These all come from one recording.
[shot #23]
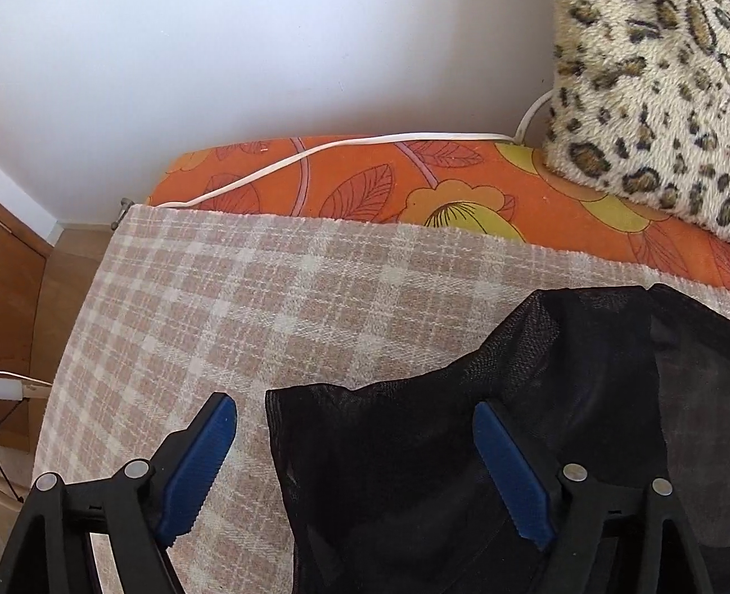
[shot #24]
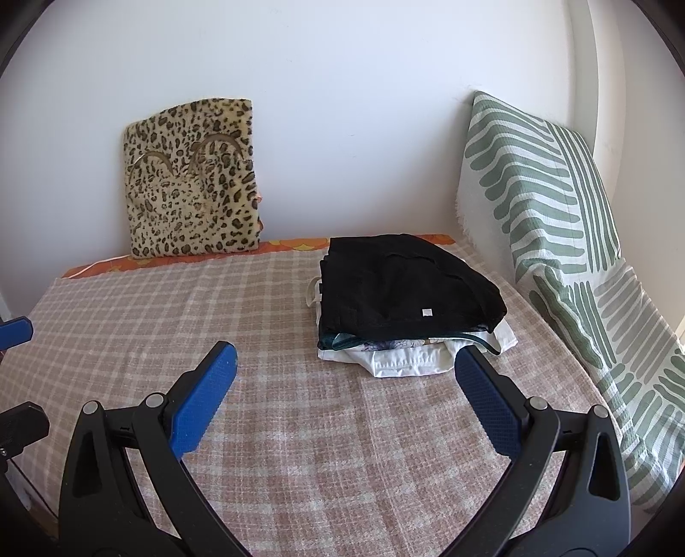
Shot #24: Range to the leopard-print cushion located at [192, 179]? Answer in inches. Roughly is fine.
19
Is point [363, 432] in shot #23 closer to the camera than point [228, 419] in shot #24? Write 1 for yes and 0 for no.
1
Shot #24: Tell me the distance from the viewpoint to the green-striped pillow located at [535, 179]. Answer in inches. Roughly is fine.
19
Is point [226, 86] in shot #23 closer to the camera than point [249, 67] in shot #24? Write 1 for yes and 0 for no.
1
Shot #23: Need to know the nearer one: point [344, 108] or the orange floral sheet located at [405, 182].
orange floral sheet located at [405, 182]
